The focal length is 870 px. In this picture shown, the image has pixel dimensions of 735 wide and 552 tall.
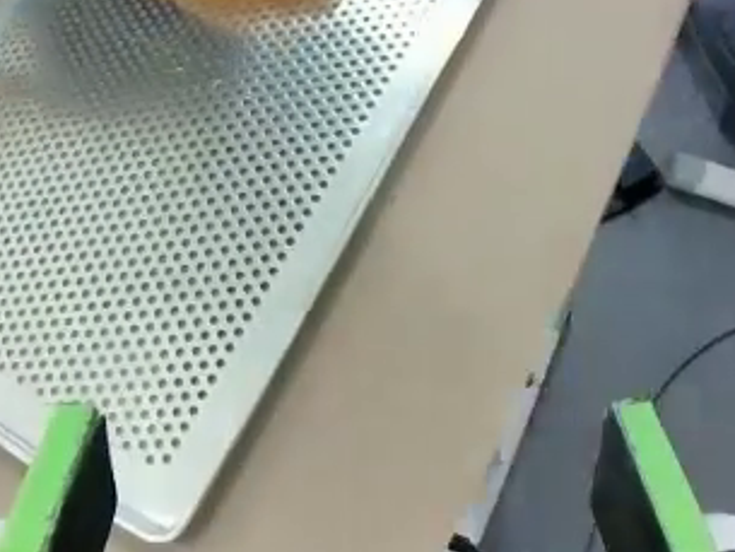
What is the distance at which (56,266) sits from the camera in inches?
16.75

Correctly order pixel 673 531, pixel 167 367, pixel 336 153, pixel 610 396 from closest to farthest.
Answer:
1. pixel 673 531
2. pixel 167 367
3. pixel 336 153
4. pixel 610 396

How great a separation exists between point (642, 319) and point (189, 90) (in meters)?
0.959

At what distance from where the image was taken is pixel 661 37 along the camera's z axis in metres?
0.412

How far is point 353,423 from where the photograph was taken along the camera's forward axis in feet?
1.207

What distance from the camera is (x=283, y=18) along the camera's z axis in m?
0.460

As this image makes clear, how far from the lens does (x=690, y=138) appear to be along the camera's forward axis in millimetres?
1341

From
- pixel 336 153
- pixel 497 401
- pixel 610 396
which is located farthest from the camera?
pixel 610 396

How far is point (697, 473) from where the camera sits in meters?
1.151

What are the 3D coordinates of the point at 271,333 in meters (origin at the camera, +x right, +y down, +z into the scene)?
(-0.043, 0.026, 0.388)

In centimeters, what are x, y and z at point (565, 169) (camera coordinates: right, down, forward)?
(9.1, -4.8, 39.4)

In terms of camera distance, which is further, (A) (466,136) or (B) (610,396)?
(B) (610,396)

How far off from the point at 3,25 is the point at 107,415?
10.81 inches

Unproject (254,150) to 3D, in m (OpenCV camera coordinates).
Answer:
(-0.056, -0.062, 0.429)

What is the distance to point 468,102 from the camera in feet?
1.372

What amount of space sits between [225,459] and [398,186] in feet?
0.486

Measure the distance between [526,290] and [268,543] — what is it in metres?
0.154

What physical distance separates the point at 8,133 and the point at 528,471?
0.935 meters

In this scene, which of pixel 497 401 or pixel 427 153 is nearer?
pixel 497 401

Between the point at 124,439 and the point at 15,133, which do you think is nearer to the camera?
the point at 124,439

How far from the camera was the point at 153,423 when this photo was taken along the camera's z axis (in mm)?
382

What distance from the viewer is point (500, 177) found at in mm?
399

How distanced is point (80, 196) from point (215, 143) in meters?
0.078
